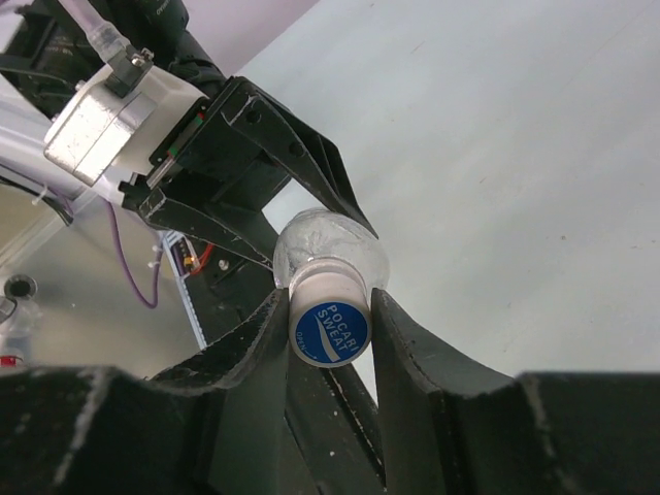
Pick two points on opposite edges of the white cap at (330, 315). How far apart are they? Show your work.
Actual span ~ 3.8 cm
Edge pixels: (330, 259), (330, 367)
Span in the image = 367 - 259 = 108 px
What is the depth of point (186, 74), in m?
0.25
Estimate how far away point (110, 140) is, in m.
0.17
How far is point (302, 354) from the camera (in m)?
0.14
